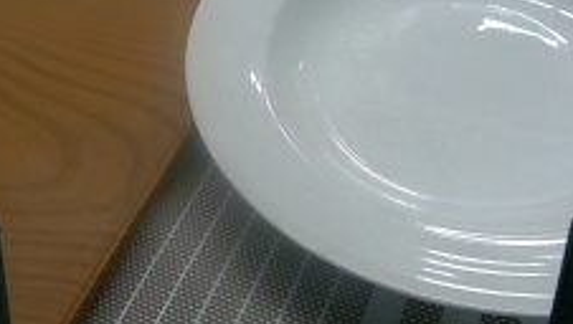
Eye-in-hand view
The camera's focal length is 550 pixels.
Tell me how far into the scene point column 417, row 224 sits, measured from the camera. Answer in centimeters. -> The camera is 17.6 cm from point column 417, row 224.
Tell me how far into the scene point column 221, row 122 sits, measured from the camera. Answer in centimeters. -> The camera is 19.3 cm from point column 221, row 122.
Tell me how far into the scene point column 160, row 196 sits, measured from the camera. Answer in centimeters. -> The camera is 21.4 cm from point column 160, row 196.
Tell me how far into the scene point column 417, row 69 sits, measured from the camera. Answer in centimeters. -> The camera is 23.5 cm from point column 417, row 69.
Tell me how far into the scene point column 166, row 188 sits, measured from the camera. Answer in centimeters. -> The camera is 21.7 cm from point column 166, row 188.
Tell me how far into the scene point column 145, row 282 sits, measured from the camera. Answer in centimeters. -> The camera is 19.4 cm from point column 145, row 282.
